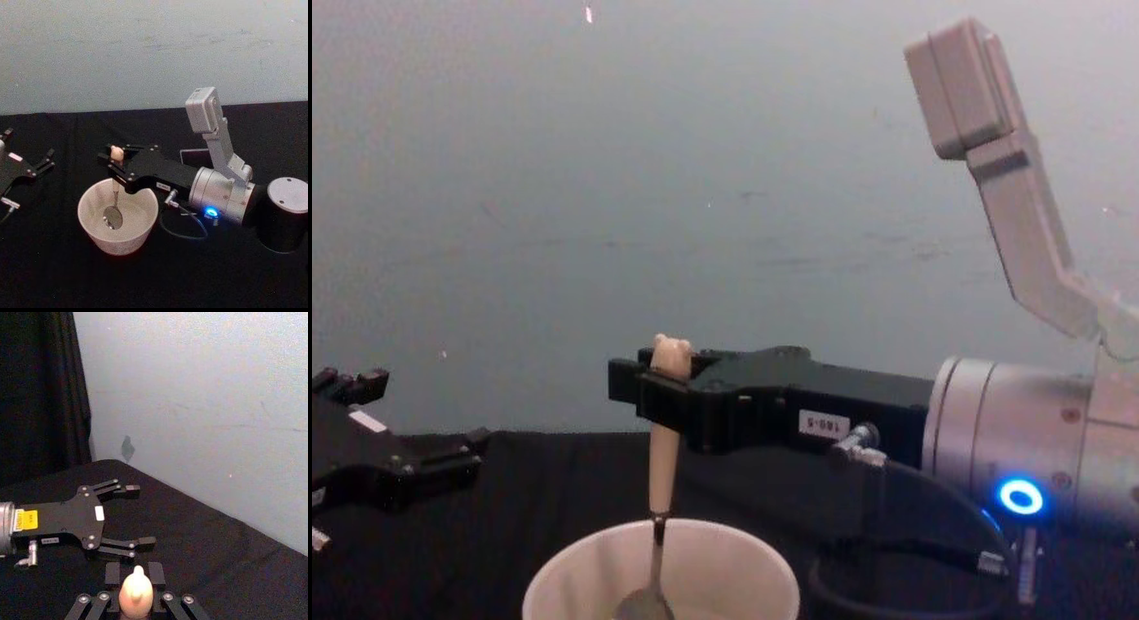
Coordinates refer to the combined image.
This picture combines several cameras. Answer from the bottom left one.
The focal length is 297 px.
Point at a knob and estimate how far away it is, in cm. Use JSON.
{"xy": [136, 592], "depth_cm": 12.9}
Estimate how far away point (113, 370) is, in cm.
74.2
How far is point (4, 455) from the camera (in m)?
0.89
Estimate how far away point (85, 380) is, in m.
0.88
